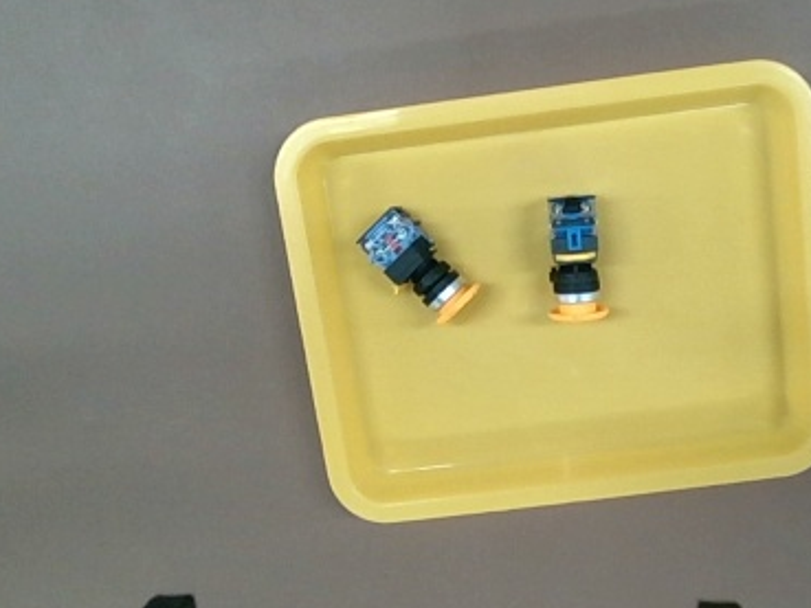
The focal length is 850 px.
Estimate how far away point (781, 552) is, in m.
0.59
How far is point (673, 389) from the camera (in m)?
0.57
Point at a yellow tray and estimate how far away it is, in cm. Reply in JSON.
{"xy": [495, 409], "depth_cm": 57.4}
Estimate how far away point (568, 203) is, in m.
0.52
